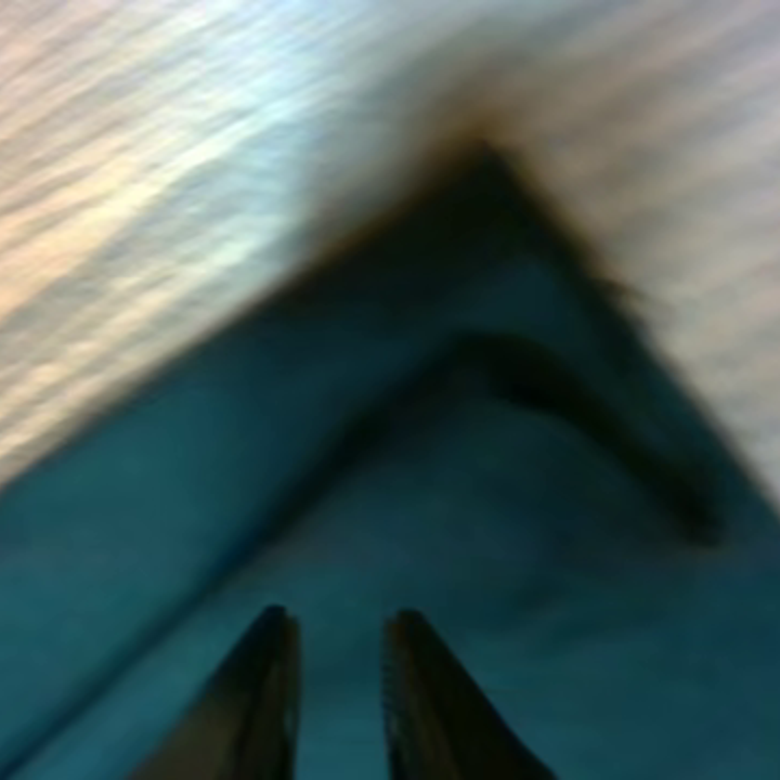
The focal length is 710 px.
What's the fingertip-to-target distance if the target is the garment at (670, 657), in millimetres? A rough figure will do. Spell it out.
Answer: one hundred eight millimetres
